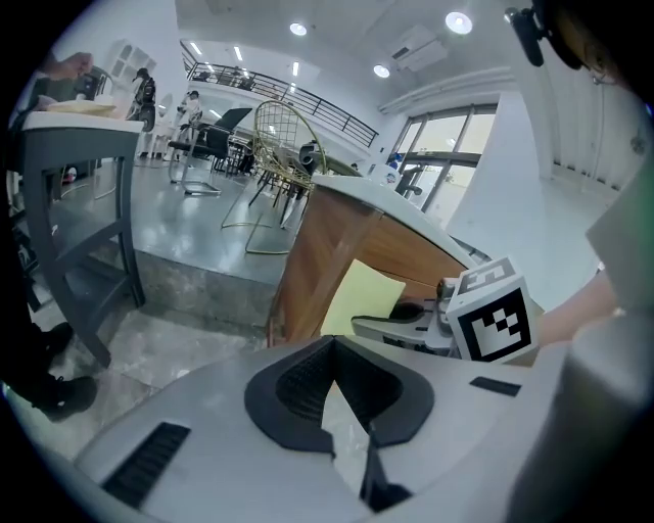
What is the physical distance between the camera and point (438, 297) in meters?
0.154

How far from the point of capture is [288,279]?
485 millimetres

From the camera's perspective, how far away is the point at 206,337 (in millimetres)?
546

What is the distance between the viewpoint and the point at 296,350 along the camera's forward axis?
0.078m

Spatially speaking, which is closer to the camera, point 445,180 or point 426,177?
point 445,180

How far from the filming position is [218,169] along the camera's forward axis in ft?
9.640

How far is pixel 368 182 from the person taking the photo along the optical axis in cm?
15.4

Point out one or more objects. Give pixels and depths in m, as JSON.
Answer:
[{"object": "cloth", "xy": [361, 299], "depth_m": 0.191}]

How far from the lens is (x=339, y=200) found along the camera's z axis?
0.259m

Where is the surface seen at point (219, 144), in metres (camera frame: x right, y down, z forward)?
(-1.063, -1.102, 1.069)

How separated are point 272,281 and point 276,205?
1.439m

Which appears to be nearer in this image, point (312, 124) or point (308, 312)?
point (308, 312)

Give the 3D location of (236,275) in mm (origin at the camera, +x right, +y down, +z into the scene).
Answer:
(-390, 64, 578)

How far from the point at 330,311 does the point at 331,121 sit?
22.080 feet

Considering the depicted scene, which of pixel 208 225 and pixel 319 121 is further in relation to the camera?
pixel 319 121

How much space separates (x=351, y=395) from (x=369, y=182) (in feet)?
0.621

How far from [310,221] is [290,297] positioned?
21.9 centimetres

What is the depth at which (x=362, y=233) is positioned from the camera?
17.9 cm
